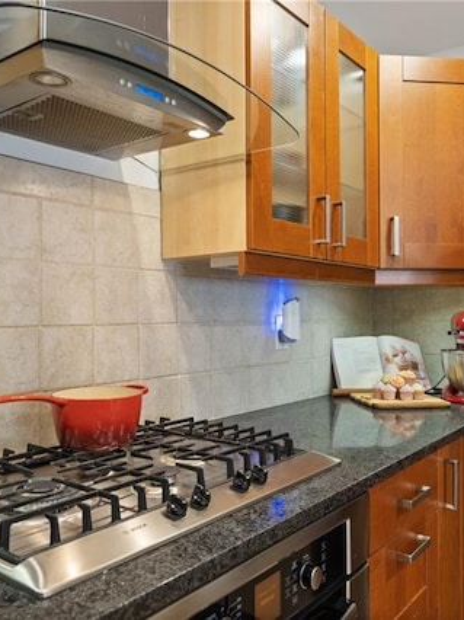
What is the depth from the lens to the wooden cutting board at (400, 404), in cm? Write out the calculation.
Edges: (353, 400), (450, 404)
Physical span across the line of sight: about 33.8 cm
Span in pixels = sqrt((450 - 353)^2 + (404 - 400)^2) = 97 px
Focal length: about 580 px
Distance = focal length * physical span / span in pixels = 580 * 33.8 / 97 = 202.1 cm
